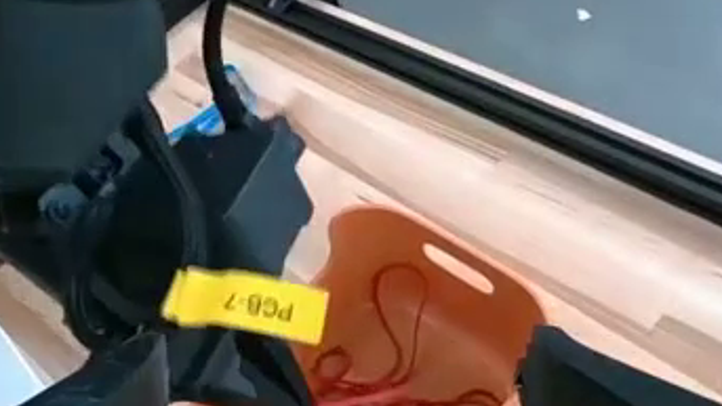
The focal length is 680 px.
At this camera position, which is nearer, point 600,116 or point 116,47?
point 116,47

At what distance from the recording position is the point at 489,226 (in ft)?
1.55

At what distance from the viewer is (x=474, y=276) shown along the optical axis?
377 millimetres

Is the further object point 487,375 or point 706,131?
point 706,131

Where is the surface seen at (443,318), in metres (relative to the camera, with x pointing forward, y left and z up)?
(0.424, -0.049, -0.071)

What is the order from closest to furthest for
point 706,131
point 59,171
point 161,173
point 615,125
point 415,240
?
point 59,171
point 161,173
point 415,240
point 615,125
point 706,131

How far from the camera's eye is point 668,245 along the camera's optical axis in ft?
1.44

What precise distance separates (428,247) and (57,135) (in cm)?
26.8

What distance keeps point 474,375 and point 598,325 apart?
3.12 inches

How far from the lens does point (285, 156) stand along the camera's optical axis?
21.7 centimetres

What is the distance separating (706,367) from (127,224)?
1.075ft

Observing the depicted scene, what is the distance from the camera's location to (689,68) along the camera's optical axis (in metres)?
1.68

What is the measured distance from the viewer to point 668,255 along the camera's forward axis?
17.12 inches

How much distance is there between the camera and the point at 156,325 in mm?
217

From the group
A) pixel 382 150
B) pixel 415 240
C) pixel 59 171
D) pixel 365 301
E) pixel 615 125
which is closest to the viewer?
pixel 59 171

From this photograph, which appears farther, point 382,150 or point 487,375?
point 382,150

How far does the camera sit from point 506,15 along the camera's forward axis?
6.329ft

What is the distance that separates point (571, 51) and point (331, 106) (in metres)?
1.36

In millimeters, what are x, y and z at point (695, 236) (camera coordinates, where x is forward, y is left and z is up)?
(440, -202, -21)

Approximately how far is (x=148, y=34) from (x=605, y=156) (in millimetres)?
377

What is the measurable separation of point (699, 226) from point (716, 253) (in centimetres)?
2.1

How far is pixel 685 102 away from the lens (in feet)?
5.32

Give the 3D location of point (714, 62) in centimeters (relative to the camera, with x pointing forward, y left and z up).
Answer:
(167.9, -80.3, 32.0)
